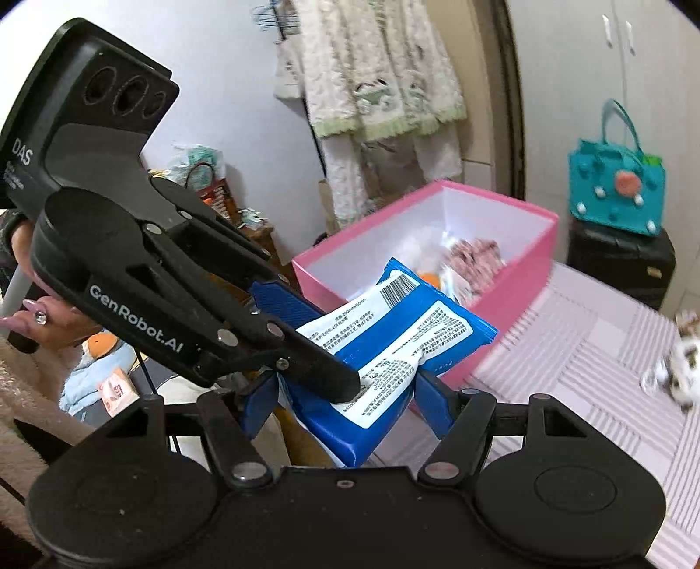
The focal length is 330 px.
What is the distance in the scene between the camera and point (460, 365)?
0.983 feet

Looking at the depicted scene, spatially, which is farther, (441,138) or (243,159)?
(243,159)

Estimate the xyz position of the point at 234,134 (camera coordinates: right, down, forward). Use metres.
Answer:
(-0.464, -0.716, 1.197)

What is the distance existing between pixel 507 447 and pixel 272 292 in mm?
251

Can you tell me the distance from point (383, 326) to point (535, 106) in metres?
0.997

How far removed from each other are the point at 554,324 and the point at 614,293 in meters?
0.134

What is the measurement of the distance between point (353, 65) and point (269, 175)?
732 millimetres

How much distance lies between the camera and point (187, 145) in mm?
1084

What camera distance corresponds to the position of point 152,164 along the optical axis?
104.7 centimetres

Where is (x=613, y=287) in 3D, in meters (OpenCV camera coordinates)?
(0.751, -0.043, 0.679)

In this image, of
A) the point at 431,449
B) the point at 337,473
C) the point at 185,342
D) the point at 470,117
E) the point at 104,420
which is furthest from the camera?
the point at 470,117

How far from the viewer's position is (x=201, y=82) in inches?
39.63

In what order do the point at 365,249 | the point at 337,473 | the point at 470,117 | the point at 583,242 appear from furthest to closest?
1. the point at 470,117
2. the point at 583,242
3. the point at 365,249
4. the point at 337,473

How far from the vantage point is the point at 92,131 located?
9.8cm

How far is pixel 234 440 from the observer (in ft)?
0.238

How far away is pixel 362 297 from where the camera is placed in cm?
17.9

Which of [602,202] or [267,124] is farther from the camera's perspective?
[267,124]

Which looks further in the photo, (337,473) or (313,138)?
(313,138)

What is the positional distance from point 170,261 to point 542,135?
3.535ft

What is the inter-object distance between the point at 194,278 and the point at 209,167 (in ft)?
4.002

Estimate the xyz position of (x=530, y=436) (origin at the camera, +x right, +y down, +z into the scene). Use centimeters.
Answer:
(4.7, 3.4, 6.8)

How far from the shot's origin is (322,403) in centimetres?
13.8

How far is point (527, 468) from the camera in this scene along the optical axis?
5.3cm
